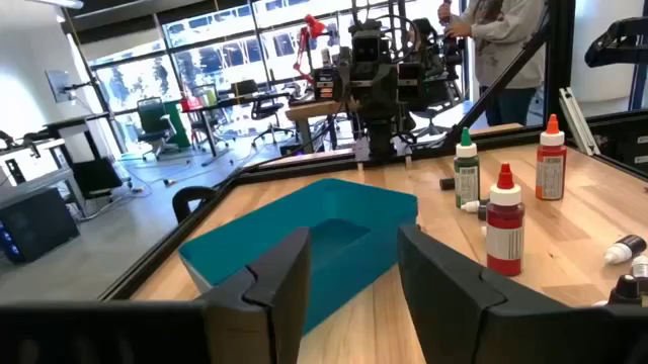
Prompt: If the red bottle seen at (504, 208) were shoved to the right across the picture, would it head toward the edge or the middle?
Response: the edge

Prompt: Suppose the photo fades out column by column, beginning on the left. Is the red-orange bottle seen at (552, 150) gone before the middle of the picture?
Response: no

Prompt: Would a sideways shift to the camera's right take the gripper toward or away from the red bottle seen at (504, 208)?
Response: toward

